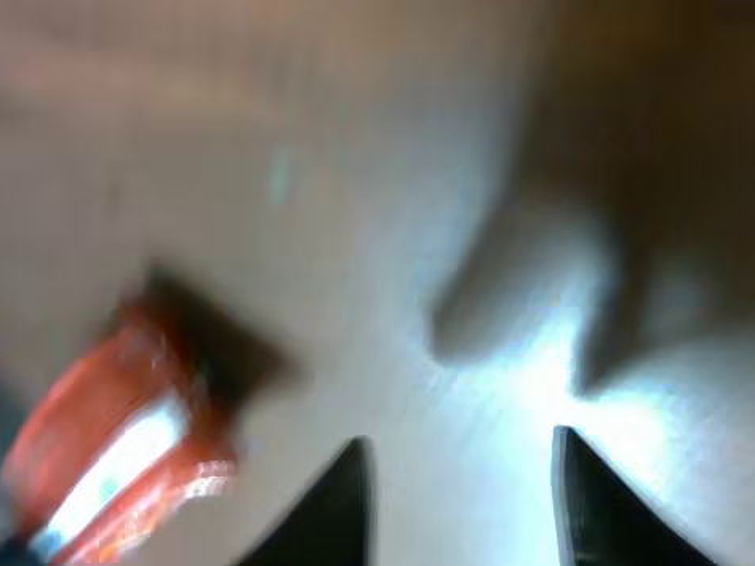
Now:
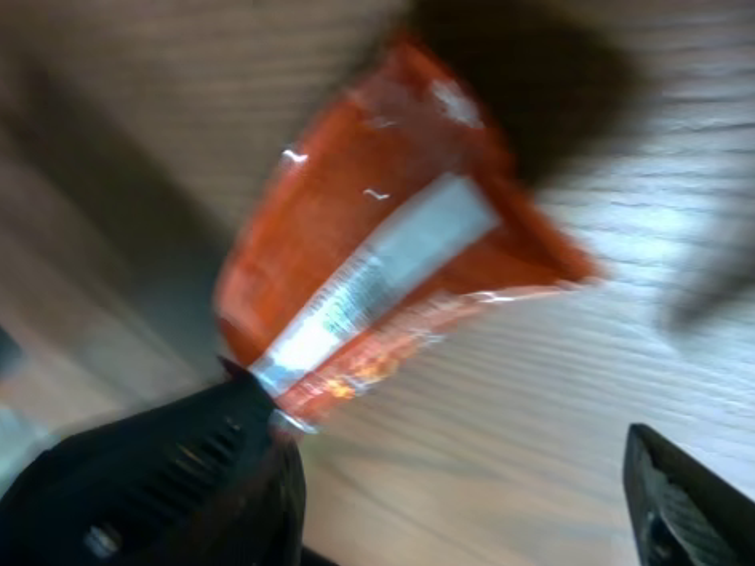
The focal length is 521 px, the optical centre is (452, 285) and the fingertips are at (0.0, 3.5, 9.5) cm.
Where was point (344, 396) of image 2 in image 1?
[111, 544]
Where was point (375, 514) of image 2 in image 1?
out of view
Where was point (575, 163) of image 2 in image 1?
[256, 396]
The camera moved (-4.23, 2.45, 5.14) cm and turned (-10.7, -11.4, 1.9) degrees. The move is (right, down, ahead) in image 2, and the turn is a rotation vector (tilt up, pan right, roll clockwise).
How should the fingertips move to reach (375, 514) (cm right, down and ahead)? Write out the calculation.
In image 1: out of view, so can't triangulate
Estimated depth ~ 24.5 cm
Right of the camera = (x - centre x) * depth / focal length = (375 - 452) * 24.5 / 521 = -3.6 cm
Down from the camera = (y - centre y) * depth / focal length = (514 - 285) * 24.5 / 521 = 10.8 cm
Offset = (right, down, depth) - fingertips = (-3.6, 10.8, 24.5) - (0.0, 3.5, 9.5) = (-3.6, 7.3, 15.0) cm
Between the fingers? no
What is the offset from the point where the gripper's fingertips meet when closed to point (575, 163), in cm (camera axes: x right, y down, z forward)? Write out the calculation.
In image 1: (256, 396)
Lens distortion: small
Corrected for the turn = (256, 396) rotated by (10.7, 11.4, -1.9) degrees = (372, 298)
Disparity in x = 372 - 575 = -203 px
Pixels from centre = 372 - 452 = -80 px
Depth = (focal length * move right - pixels from centre * move ahead) / disparity = (521 * (-4.23) - (-80) * 5.14) / (-203) = (-2203.83 - (-411.2)) / (-203) = -1792.63 / (-203) = 8.8 cm
Right of the camera = (x - centre x) * depth / focal length = (575 - 452) * 8.8 / 521 = 2.1 cm
Down from the camera = (y - centre y) * depth / focal length = (163 - 285) * 8.8 / 521 = -2.1 cm
Offset = (right, down, depth) - fingertips = (2.1, -2.1, 8.8) - (0.0, 3.5, 9.5) = (2.1, -5.6, -0.7) cm
Between the fingers? no
